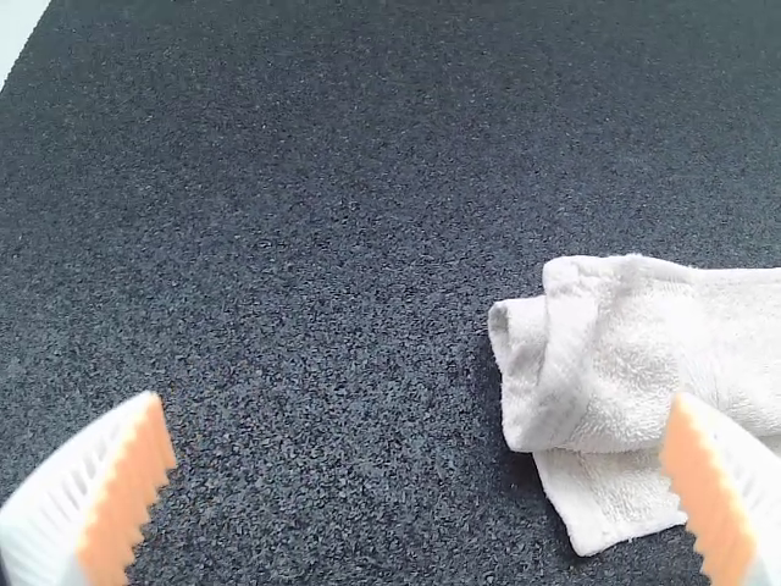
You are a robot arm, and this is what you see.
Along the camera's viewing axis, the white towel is 9 inches out.
